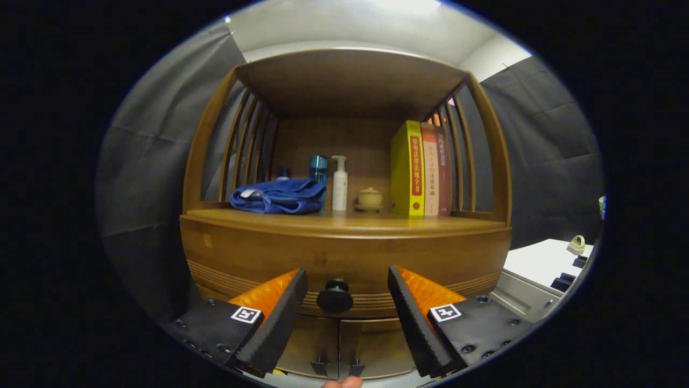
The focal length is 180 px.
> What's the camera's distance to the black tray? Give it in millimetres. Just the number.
no black tray visible
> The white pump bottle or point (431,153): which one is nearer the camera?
point (431,153)
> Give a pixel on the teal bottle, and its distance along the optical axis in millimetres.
(318,168), 519 millimetres
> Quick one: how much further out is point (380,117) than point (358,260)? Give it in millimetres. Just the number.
376
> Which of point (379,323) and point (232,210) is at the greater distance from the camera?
point (232,210)
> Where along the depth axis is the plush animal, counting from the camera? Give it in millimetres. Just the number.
not in this picture
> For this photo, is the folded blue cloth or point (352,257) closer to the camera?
point (352,257)
